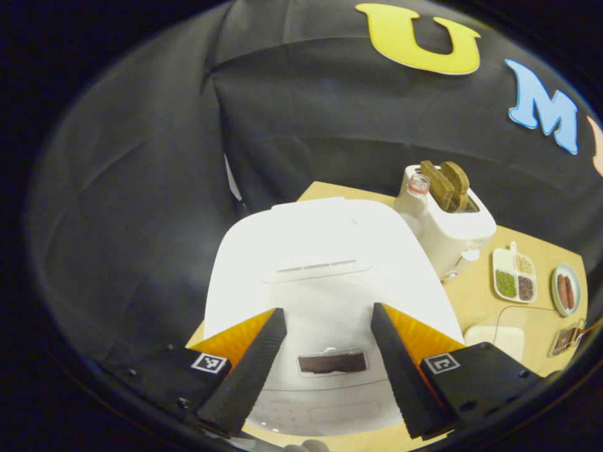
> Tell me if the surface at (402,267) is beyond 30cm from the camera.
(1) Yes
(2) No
(2) No
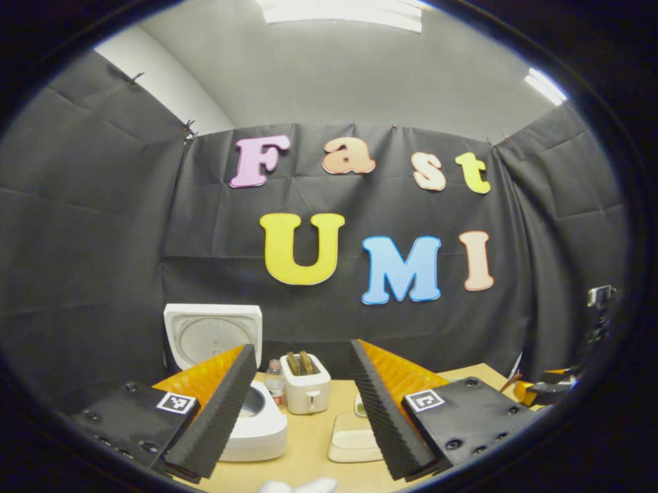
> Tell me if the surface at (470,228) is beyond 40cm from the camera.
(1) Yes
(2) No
(1) Yes
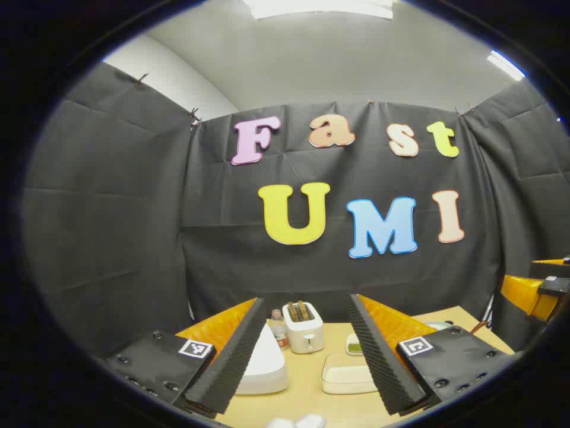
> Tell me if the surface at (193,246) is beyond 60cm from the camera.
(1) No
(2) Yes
(2) Yes
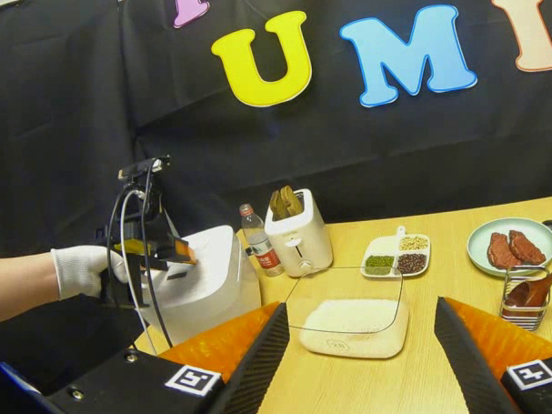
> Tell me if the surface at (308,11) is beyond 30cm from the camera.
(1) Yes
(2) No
(1) Yes
